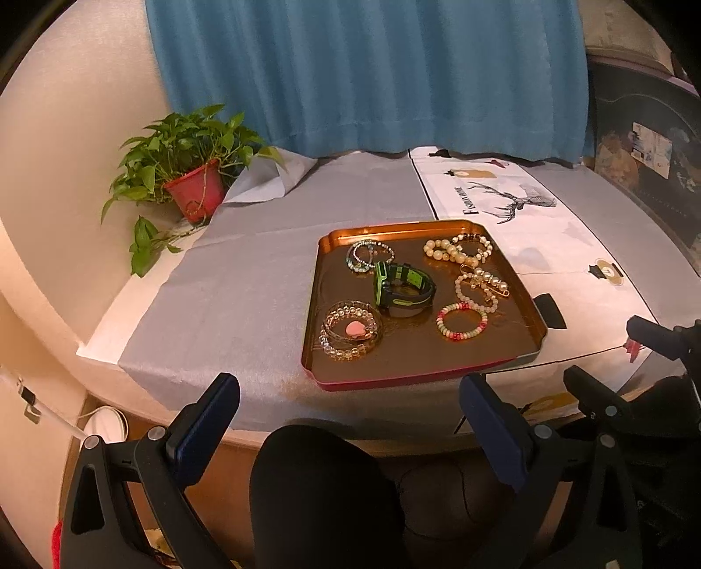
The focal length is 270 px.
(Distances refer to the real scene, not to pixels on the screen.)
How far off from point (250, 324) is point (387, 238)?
23.7 centimetres

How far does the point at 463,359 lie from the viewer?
0.243 metres

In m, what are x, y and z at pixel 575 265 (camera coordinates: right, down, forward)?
(0.343, -0.049, 0.301)

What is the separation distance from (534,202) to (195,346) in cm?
65.8

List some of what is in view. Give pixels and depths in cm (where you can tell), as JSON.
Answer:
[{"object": "pink-heart bracelet", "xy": [351, 326]}, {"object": "copper tray", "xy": [532, 315], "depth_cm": 24.5}, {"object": "green-and-black watch", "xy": [401, 287]}, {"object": "worktop", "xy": [245, 280], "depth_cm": 39.4}]

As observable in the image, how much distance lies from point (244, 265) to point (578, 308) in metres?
0.498

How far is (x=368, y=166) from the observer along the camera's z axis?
0.676 meters

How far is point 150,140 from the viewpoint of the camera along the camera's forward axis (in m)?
0.401

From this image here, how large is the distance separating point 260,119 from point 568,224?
786 millimetres

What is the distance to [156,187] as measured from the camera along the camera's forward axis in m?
0.482

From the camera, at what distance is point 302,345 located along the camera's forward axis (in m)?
0.267

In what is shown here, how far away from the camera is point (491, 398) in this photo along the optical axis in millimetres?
83

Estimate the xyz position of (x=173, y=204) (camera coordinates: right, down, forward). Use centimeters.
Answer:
(-50.7, -26.9, 62.9)

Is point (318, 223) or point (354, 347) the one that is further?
point (318, 223)

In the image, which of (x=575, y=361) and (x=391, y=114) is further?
(x=391, y=114)

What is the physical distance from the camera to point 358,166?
0.688 metres

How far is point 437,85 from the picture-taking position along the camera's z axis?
0.535 meters

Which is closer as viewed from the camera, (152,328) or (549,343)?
(549,343)
